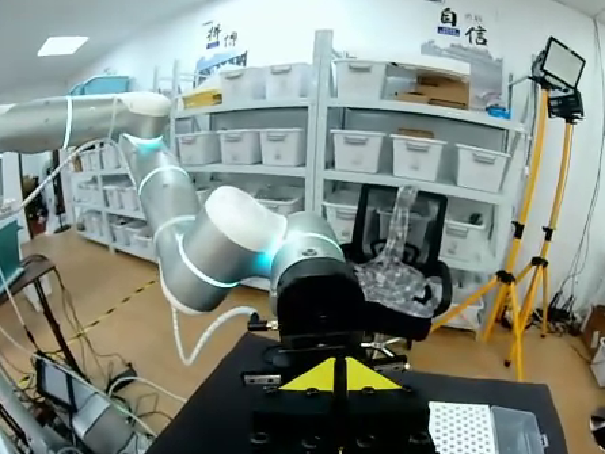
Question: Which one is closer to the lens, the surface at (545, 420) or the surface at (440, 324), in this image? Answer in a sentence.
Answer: Between the surface at (545, 420) and the surface at (440, 324), the one closer to the camera is the surface at (545, 420).

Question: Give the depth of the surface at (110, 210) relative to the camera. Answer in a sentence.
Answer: The camera sees the surface at (110, 210) at a depth of 2.63 meters.

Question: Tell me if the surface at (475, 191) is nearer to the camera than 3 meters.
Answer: Yes.

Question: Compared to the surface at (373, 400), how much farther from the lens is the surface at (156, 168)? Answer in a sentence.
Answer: The surface at (156, 168) sits deeper in the scene than the surface at (373, 400), by 0.37 meters.

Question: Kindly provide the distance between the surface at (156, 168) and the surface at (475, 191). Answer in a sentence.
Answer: The surface at (156, 168) and the surface at (475, 191) are 1.44 meters apart.

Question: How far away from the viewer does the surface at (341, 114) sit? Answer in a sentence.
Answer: From where the picture was taken, the surface at (341, 114) is about 1.83 meters away.

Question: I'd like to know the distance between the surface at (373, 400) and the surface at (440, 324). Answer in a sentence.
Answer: The distance from the surface at (373, 400) to the surface at (440, 324) is 1.70 meters.

